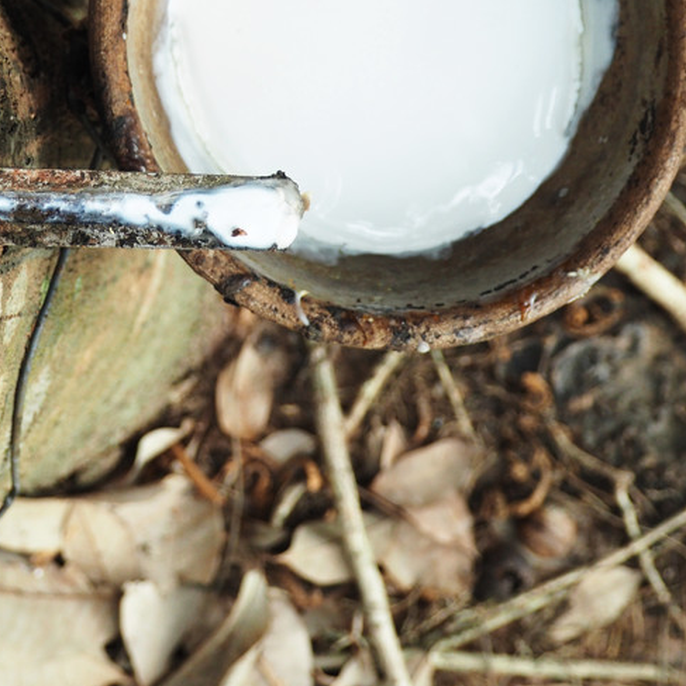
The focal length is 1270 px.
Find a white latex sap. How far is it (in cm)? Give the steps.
Position in the image: (388, 38)
Edge pixels: (158, 38), (612, 34)
Apparent size = sqrt((612 - 158)^2 + (38 - 34)^2) = 454 px
Actual size ≈ 10.6 cm
Depth = focal length * actual size / apparent size = 1270 * 10.6 / 454 = 29.7 cm
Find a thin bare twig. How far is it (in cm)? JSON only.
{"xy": [574, 576], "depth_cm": 42.6}
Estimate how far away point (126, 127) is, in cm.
24.3
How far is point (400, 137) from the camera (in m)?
0.296
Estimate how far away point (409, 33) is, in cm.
29.5
